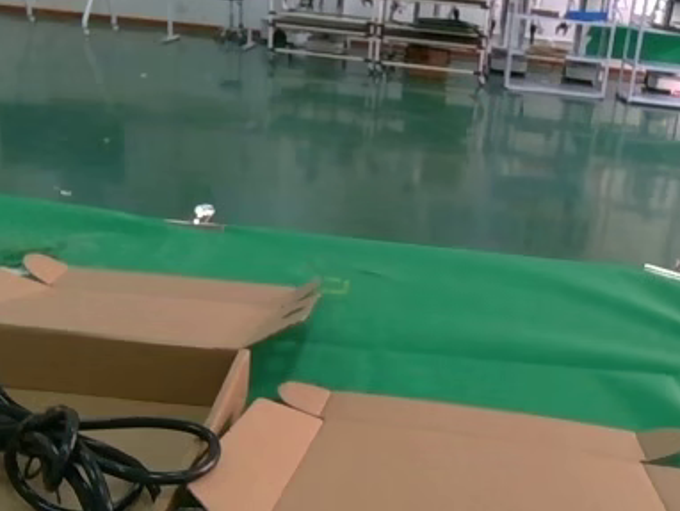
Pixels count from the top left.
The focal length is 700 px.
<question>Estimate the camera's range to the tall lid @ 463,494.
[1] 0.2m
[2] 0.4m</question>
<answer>2</answer>
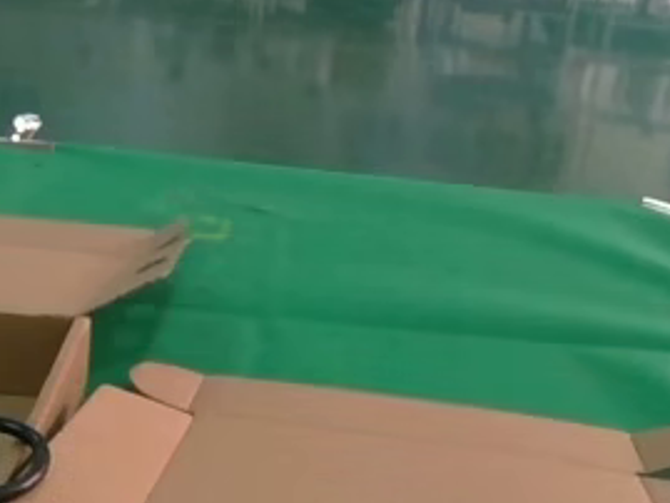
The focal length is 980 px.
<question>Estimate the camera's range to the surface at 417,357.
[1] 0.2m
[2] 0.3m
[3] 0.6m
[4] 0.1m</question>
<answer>3</answer>
